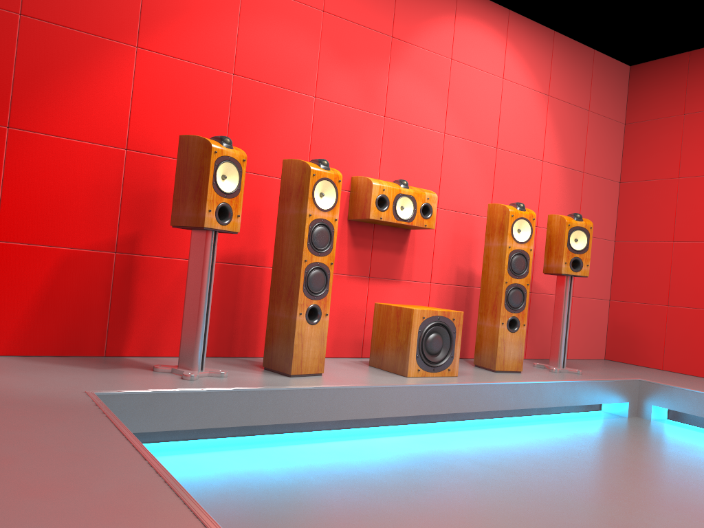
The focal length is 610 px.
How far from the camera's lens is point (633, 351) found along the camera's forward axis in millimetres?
4927

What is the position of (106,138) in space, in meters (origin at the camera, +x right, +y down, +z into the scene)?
(-1.16, -0.59, 2.89)

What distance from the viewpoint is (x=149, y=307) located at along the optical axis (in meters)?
3.03

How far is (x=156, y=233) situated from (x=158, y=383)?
90 cm

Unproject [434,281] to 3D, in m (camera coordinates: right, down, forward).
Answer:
(0.55, 0.12, 4.06)

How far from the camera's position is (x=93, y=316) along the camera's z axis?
2.88 meters

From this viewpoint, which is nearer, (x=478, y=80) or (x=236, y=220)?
(x=236, y=220)

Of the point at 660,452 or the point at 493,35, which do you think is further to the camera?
the point at 493,35

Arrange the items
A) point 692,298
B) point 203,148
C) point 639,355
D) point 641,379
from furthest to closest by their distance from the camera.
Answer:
point 639,355 → point 692,298 → point 641,379 → point 203,148

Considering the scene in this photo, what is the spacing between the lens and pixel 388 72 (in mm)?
3786

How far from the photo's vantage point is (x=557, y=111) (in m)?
4.68

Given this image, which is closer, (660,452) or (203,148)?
(203,148)

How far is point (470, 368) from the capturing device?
12.4 feet

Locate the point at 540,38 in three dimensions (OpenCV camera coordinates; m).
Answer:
(1.40, -1.68, 4.54)

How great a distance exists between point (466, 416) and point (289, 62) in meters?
2.22

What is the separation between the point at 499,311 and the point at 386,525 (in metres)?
2.06

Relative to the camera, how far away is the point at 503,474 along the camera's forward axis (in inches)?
98.2

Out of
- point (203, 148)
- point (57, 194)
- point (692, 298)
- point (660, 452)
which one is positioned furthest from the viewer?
point (692, 298)

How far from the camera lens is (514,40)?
4391mm

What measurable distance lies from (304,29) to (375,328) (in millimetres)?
1740

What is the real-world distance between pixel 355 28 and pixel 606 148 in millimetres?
2549

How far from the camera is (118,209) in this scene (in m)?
2.93

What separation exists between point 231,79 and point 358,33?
2.95 feet
